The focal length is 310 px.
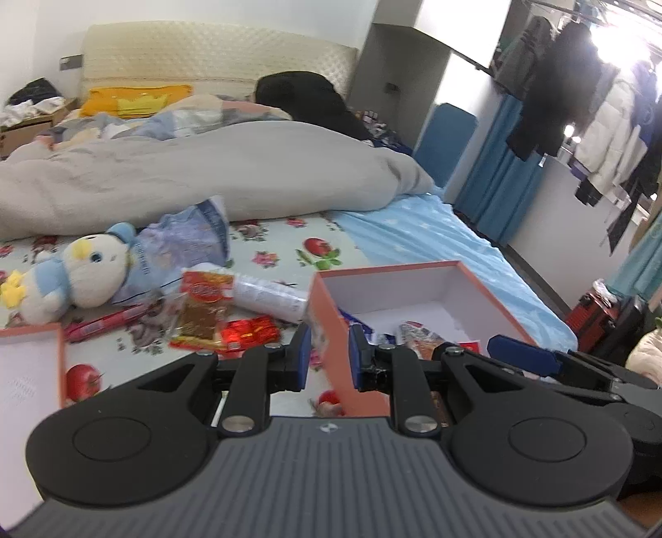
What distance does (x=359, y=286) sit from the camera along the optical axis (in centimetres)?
54.8

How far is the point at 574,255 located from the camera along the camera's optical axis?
1799 millimetres

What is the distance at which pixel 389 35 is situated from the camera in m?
1.778

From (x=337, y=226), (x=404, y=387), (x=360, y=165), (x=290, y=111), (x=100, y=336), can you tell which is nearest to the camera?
(x=404, y=387)

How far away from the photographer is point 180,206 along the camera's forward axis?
2.024ft

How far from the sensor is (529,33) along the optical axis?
104.0 centimetres

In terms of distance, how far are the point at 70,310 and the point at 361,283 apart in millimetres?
541

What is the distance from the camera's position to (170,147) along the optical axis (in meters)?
0.815

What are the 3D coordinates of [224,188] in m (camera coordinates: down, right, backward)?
(-0.168, -0.250, -0.694)

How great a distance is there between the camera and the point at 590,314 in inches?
50.35

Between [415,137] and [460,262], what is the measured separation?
1.690 meters

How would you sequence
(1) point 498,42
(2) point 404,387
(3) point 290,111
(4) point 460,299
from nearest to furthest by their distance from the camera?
(2) point 404,387
(4) point 460,299
(3) point 290,111
(1) point 498,42

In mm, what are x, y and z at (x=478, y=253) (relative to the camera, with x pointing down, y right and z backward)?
(-21, 504, -966)

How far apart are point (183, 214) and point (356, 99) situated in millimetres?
1938

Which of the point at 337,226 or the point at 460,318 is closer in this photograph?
the point at 460,318

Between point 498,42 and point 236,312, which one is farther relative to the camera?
point 498,42

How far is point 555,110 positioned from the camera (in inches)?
42.56

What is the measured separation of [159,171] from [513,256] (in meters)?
2.573

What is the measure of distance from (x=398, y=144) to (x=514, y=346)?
214.0 centimetres

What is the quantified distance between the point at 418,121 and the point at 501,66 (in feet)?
2.685

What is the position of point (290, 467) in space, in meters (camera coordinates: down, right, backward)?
(0.038, -0.007, -0.047)

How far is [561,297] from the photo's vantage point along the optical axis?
1.917 metres
